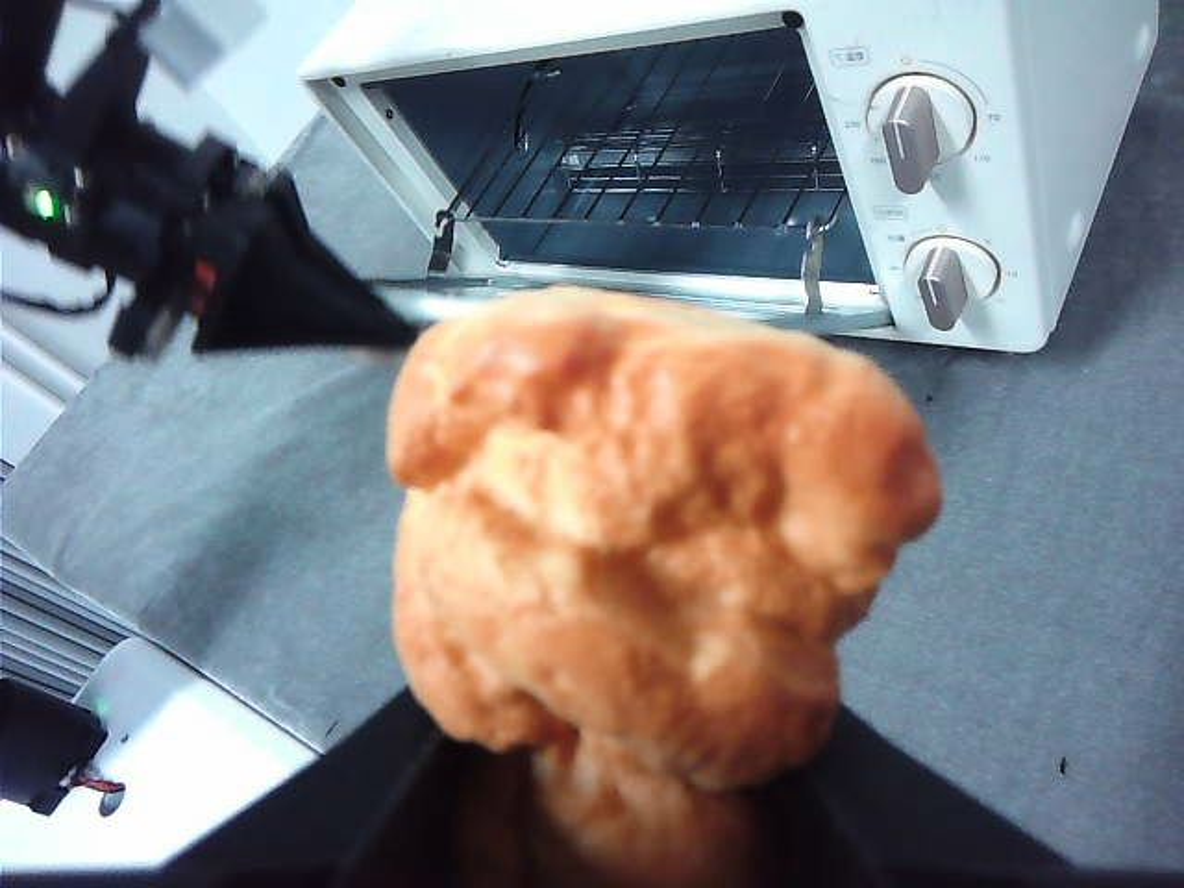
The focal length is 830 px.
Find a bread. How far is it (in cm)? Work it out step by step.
Pixel: (648, 576)
Edges: (408, 490), (877, 589)
Span in pixels = √((877 − 408)² + (589 − 490)²) = 479 px
True span ≈ 4.5 cm
Distance = focal length × true span / span in pixels = 830 × 4.5 / 479 = 7.8 cm
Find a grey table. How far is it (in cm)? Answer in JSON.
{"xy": [1036, 613], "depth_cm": 32.9}
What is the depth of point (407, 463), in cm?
7.8
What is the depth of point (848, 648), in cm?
35.3
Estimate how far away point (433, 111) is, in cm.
49.0
